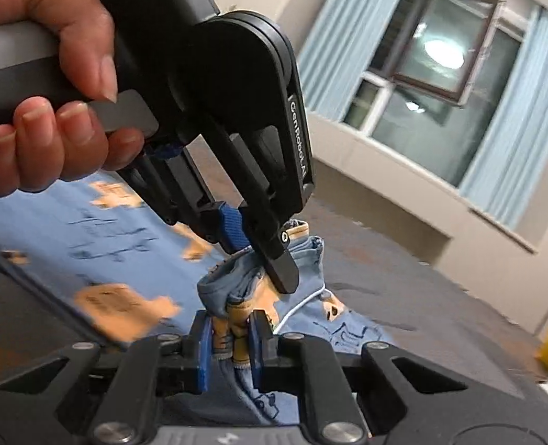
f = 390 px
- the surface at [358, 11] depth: 7 ft
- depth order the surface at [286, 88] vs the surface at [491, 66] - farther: The surface at [491, 66]
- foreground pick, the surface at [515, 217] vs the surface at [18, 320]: The surface at [18, 320]
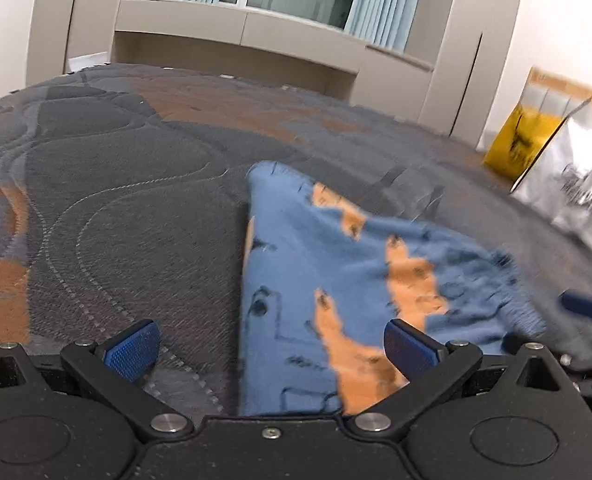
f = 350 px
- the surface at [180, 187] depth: 1 ft
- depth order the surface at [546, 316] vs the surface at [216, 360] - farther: The surface at [546, 316]
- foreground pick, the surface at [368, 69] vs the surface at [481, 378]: The surface at [481, 378]
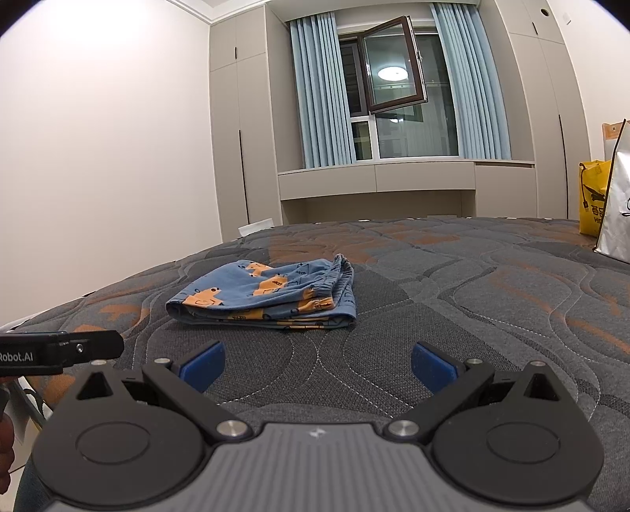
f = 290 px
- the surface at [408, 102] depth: 6 ft
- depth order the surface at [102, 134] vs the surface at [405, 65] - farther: The surface at [405, 65]
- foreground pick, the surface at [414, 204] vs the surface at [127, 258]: The surface at [127, 258]
